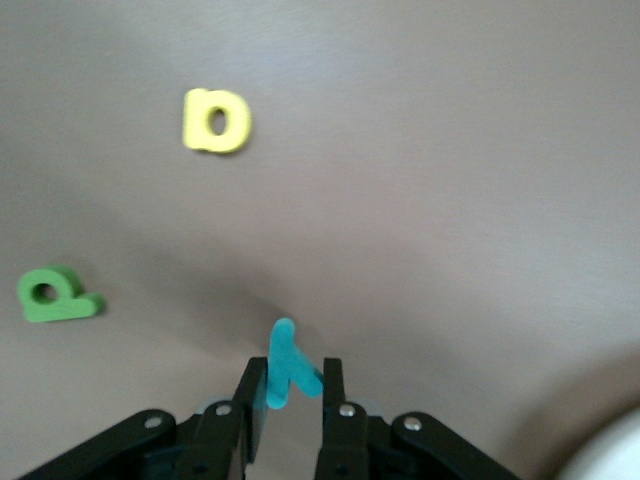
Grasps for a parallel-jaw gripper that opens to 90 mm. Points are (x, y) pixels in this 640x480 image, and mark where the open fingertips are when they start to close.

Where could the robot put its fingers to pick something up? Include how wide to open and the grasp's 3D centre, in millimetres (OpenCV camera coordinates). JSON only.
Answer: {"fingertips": [[50, 241], [75, 337]], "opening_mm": 46, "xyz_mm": [-119, 22, 176]}

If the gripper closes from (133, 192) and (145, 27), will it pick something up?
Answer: No

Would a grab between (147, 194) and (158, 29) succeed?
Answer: No

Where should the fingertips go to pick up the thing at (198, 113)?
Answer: [[166, 120], [276, 125]]

